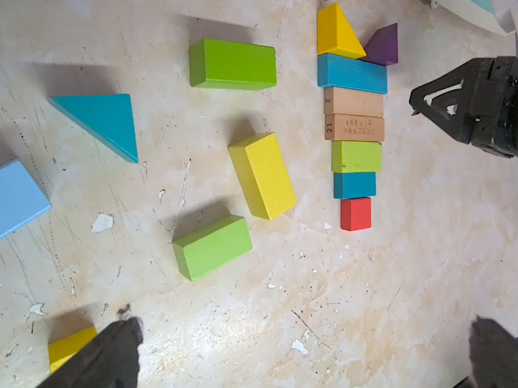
My camera shows the dark green block at column 226, row 64; should I move up or down in this frame to point straight at it?
[1] up
[2] down
=> 1
Where's the red cube at column 355, row 208 relative to the claw, left or right?
[1] left
[2] right
=> 2
How far must I translate sideways so my jaws align with the dark green block at column 226, row 64?
[1] 5.2 centimetres to the left
[2] 5.2 centimetres to the right
=> 1
With 9 centimetres more along my pointing direction, would I still be short of the dark green block at column 226, row 64?
[1] Yes
[2] No
=> 1
The red cube at column 355, row 208: still ahead of the fingertips after they advance 45 centimetres in the direction they face?
[1] No
[2] Yes
=> 1
